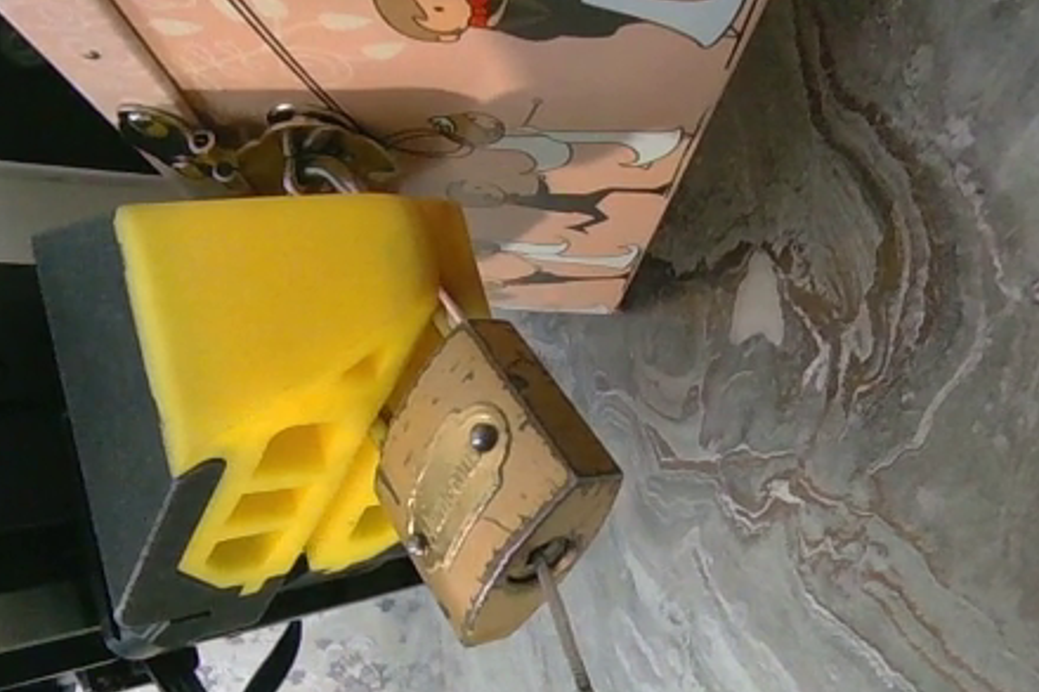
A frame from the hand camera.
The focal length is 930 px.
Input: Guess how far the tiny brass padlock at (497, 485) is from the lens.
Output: 10.3 centimetres
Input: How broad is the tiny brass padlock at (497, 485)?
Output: 2.6 centimetres
